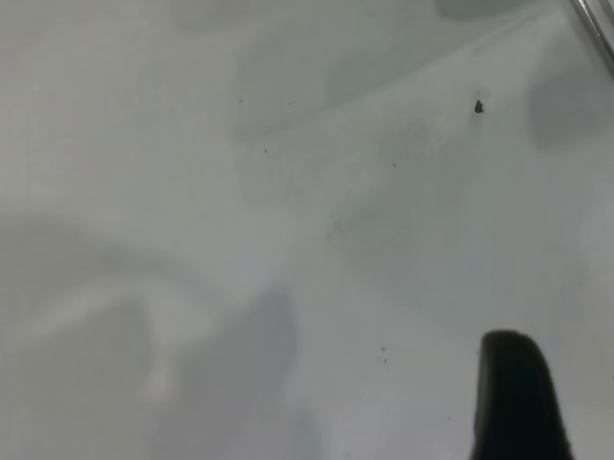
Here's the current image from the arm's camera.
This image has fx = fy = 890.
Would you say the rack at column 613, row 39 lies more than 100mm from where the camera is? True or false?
true

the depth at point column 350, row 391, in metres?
~0.286m

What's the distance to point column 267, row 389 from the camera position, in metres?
~0.276m

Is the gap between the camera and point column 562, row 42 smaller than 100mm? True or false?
false

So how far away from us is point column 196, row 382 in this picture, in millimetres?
~268mm

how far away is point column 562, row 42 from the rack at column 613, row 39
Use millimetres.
~23mm

